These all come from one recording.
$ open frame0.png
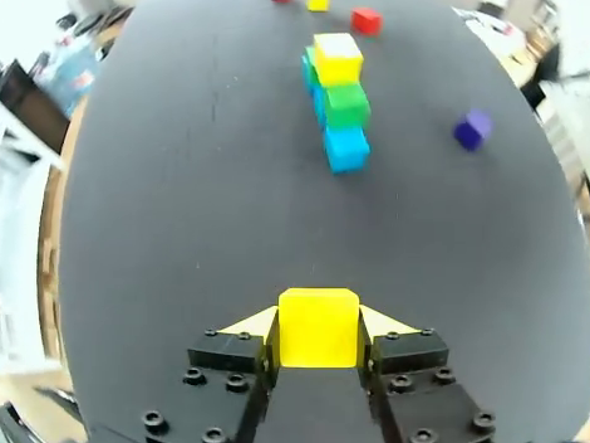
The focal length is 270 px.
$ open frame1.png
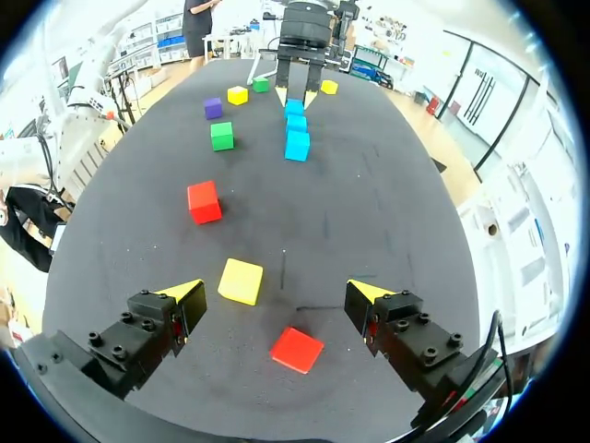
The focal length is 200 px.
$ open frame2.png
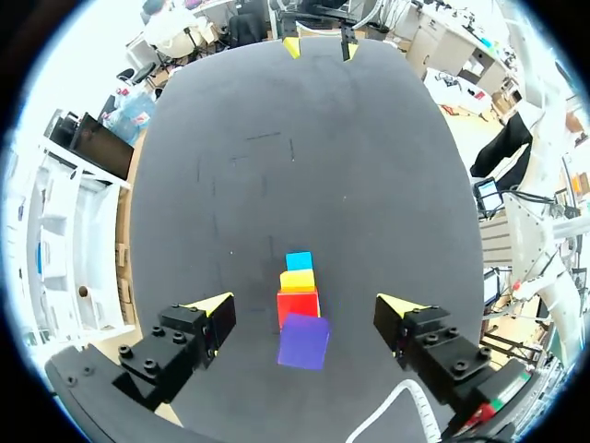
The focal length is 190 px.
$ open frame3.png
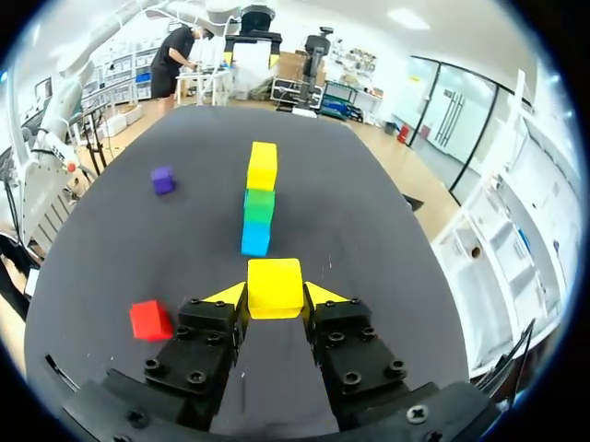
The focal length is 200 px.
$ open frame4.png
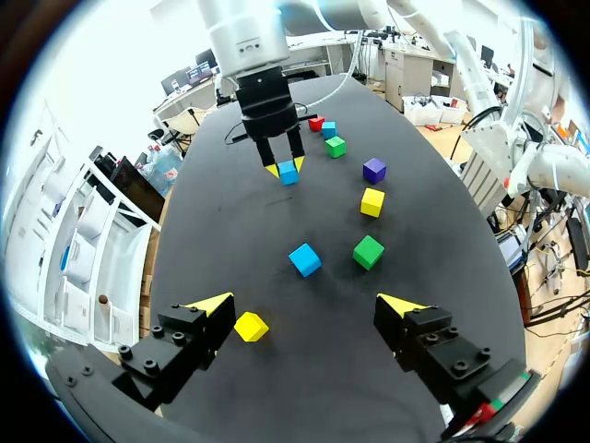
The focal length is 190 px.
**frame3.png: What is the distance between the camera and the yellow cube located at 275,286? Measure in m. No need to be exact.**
0.10

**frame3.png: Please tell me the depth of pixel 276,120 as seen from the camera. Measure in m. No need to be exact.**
0.56

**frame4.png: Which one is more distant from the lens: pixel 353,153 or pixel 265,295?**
pixel 353,153

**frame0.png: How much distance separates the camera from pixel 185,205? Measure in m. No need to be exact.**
0.23

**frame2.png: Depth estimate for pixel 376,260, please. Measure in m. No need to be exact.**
0.26

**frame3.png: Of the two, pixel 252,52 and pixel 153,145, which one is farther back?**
pixel 252,52

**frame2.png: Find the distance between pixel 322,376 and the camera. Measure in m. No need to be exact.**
0.23

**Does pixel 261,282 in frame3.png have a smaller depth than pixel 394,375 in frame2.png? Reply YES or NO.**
YES

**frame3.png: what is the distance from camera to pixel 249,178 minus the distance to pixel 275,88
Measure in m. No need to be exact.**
-2.76

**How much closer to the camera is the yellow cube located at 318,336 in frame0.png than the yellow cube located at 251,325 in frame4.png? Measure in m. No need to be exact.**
0.12

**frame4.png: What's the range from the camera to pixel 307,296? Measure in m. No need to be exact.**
0.26

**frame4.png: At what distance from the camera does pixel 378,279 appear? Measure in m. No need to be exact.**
0.25

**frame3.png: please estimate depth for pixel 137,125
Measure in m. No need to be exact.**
2.20

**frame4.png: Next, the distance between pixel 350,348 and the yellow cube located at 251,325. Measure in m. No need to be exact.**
0.13

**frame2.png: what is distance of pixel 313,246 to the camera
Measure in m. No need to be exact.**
0.26

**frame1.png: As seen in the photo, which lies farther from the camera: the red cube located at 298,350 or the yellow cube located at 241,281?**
yellow cube

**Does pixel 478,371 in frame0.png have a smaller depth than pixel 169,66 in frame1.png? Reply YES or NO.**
YES

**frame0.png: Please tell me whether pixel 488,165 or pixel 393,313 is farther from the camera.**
pixel 488,165

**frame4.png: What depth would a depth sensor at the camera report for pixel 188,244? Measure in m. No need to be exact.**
0.35

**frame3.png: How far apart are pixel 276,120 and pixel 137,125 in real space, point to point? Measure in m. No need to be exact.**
3.01

